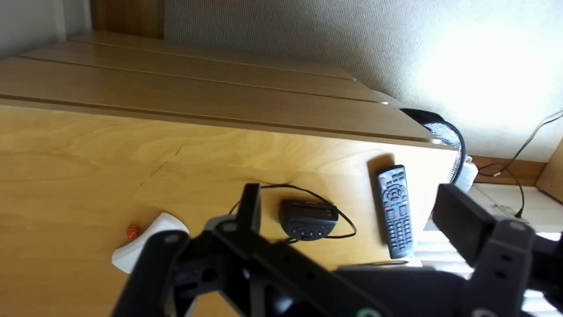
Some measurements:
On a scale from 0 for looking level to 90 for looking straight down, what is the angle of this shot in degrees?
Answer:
61 degrees
